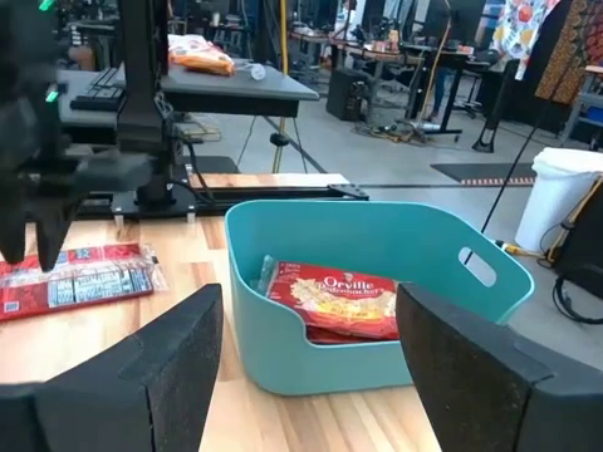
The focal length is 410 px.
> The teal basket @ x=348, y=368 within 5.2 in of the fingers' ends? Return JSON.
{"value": false}
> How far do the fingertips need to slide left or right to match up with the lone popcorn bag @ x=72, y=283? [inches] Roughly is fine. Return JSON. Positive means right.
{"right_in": -10}
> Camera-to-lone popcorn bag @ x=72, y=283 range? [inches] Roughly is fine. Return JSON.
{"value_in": 18}
